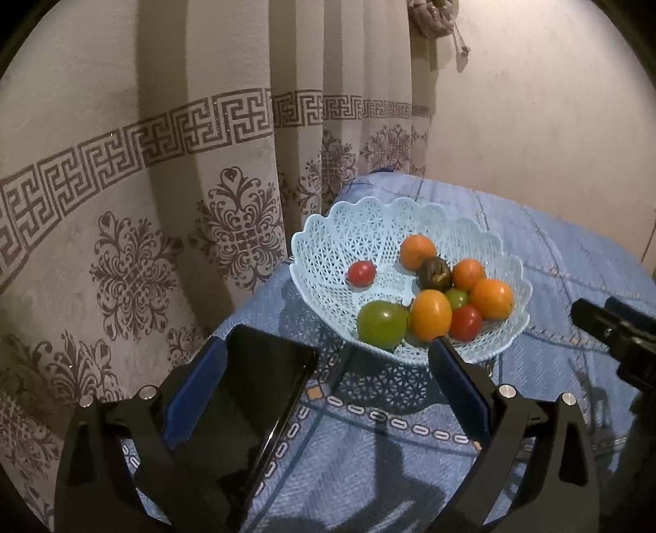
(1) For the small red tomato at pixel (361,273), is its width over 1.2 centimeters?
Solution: Yep
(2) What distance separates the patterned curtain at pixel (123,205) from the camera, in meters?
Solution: 0.172 meters
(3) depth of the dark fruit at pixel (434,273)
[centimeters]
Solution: 21.7 centimeters
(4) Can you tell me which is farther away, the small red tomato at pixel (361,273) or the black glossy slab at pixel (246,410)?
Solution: The small red tomato
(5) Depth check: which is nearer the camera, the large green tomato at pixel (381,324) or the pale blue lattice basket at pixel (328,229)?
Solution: The large green tomato
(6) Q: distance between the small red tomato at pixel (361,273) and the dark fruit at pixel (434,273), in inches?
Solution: 2.7 inches
